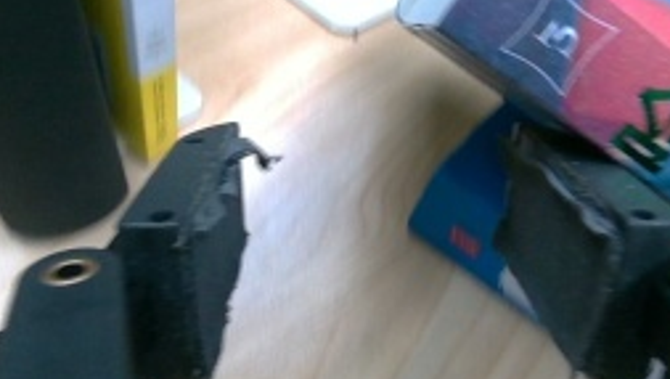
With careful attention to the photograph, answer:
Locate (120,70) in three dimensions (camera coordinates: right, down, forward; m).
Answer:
(-0.063, -0.035, 0.168)

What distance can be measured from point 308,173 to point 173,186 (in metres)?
0.124

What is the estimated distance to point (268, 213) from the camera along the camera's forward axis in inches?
7.68

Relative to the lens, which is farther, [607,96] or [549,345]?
[549,345]

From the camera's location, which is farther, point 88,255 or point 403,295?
point 403,295

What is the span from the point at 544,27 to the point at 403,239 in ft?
0.396

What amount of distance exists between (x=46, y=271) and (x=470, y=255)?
5.43 inches

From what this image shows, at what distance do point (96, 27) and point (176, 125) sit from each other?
0.144 feet

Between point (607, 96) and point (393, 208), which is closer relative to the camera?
point (607, 96)

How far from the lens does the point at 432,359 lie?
17.2 cm

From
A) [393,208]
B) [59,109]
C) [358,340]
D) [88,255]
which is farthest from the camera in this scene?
[393,208]

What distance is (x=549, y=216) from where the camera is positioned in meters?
0.089

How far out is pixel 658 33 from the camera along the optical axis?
80 mm

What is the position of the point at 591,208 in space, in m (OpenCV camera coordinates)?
(0.036, 0.003, 0.081)

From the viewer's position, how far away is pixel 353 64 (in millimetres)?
248

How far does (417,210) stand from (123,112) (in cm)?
10.0

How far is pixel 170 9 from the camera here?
0.513ft

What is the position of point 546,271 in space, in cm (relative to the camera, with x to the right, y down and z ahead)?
(3.3, 1.3, 9.1)

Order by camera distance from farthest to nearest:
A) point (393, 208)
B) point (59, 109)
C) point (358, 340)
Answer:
point (393, 208)
point (358, 340)
point (59, 109)

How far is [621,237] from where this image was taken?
7.4cm

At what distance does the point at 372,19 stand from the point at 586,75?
0.194m

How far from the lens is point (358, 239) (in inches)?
7.64

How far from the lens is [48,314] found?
0.212 feet
